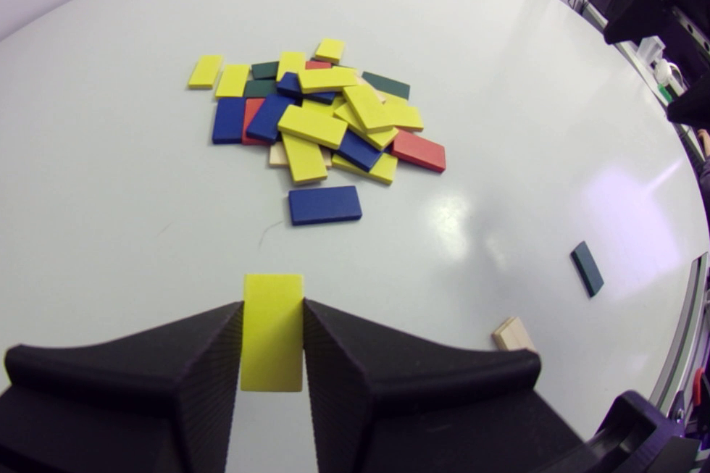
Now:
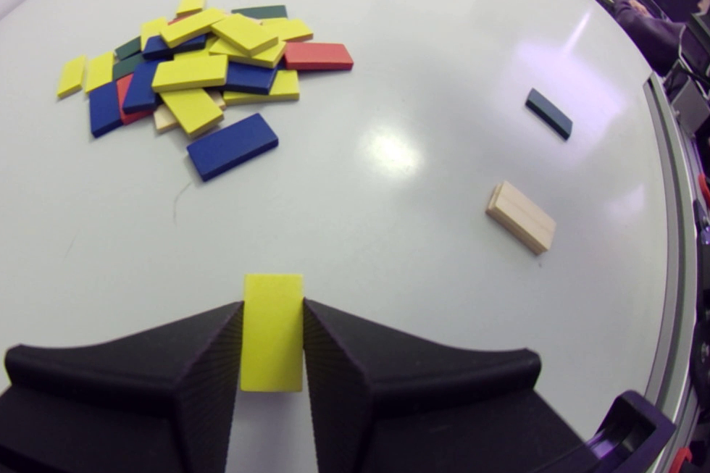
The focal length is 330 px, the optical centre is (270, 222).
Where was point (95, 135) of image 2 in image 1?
[214, 141]
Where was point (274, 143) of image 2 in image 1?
[358, 217]
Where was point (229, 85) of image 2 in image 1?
[340, 151]
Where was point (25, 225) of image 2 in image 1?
[127, 191]
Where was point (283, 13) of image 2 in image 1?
[406, 94]
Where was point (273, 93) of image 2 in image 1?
[372, 172]
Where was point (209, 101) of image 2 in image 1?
[319, 157]
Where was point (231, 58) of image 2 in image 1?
[350, 127]
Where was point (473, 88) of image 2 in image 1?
[533, 224]
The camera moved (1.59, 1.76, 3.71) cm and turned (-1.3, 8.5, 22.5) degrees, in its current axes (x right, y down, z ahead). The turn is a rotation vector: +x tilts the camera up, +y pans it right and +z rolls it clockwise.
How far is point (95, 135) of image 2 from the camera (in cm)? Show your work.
Match in image 1: (214, 141)
Lens distortion: too large to triangulate
Depth by eye ~ 17.3 cm
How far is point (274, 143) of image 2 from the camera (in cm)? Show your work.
Match in image 1: (358, 217)
Lens distortion: small
Without the rotation = (358, 217) rotated by (1.3, -8.5, -22.5) degrees = (299, 187)
Shift in y = 187 - 143 = 44 px
Pixels from centre = 187 - 222 = -35 px
Depth = (focal length * move down - pixels from centre * move ahead) / shift = (330 * 1.76 - (-35) * 3.71) / 44 = (580.8 - (-129.85)) / 44 = 710.65 / 44 = 16.2 cm
